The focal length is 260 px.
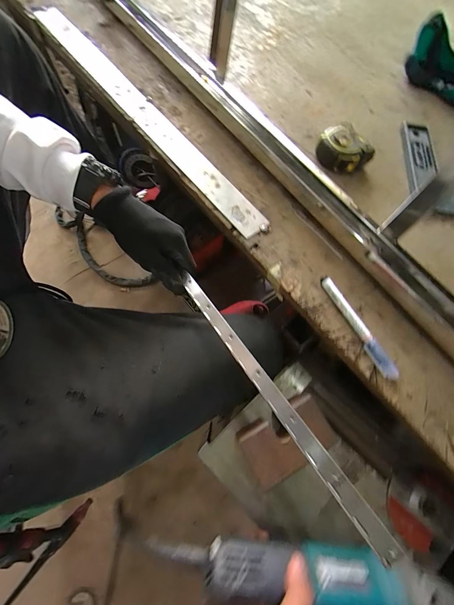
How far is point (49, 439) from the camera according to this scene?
0.834 ft

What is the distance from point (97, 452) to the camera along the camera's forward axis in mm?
260

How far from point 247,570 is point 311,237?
38.3cm

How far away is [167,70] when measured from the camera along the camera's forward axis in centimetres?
48.0

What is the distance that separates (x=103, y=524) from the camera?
84.2 cm

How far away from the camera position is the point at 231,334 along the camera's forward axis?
0.939ft

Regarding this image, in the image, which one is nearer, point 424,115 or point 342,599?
point 342,599

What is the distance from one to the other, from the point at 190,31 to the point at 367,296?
632 millimetres

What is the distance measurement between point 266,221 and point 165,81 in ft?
1.141

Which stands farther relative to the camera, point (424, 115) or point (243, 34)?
point (243, 34)

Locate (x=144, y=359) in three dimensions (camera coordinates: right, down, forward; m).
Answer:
(-0.096, 0.067, 0.303)

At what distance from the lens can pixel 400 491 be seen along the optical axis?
35.4 cm

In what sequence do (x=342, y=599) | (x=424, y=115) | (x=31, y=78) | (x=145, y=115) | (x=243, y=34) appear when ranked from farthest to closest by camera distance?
(x=243, y=34)
(x=424, y=115)
(x=145, y=115)
(x=31, y=78)
(x=342, y=599)

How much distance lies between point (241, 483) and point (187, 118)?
57.0 cm

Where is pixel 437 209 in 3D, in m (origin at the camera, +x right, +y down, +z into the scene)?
(0.317, -0.139, 0.394)

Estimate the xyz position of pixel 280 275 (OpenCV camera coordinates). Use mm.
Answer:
(70, -35, 342)

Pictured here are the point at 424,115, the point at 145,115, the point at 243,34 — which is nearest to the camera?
the point at 145,115

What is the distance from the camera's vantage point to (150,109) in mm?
449

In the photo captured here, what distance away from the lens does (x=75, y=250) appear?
1.182 meters

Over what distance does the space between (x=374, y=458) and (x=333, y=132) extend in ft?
1.592

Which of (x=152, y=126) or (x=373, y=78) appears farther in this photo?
(x=373, y=78)

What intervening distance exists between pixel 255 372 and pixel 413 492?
0.305 meters

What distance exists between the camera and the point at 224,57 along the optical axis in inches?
17.91
